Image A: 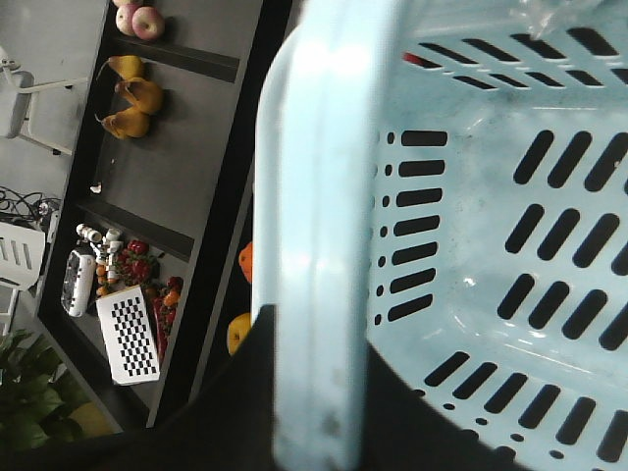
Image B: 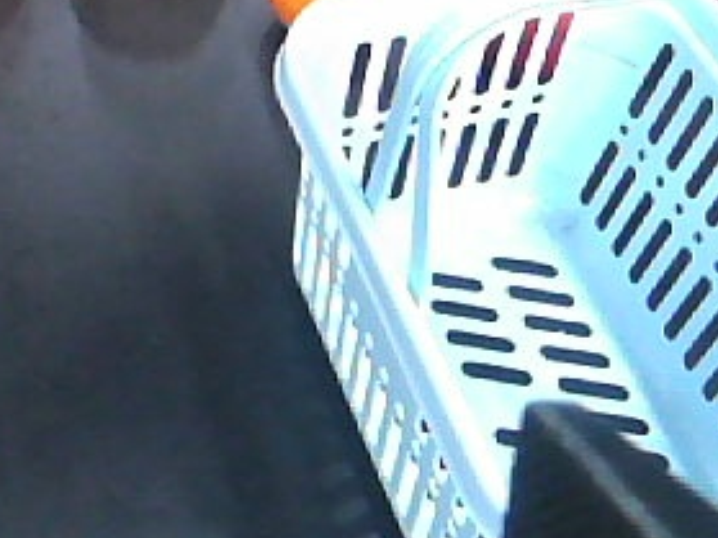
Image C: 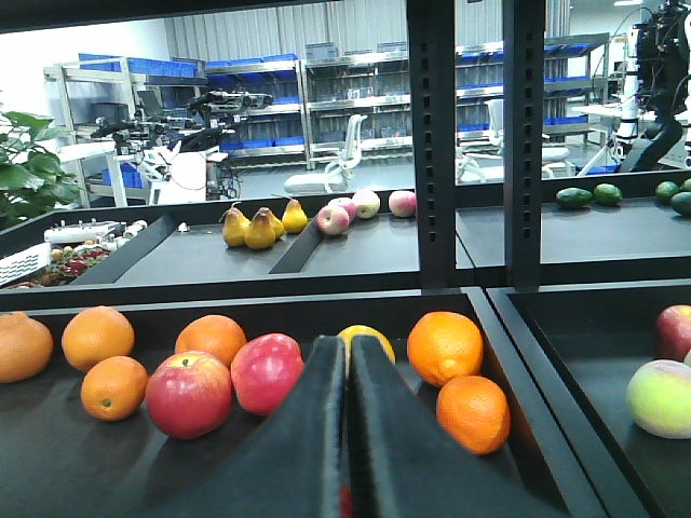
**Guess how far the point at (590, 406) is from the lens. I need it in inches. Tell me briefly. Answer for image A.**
Somewhere near 9.3 inches.

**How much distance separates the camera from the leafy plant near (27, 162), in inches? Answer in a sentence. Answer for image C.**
I'd estimate 87.0 inches.

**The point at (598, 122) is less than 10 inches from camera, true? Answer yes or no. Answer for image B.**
No

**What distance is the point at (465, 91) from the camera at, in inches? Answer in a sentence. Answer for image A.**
It's roughly 10.2 inches from the lens.

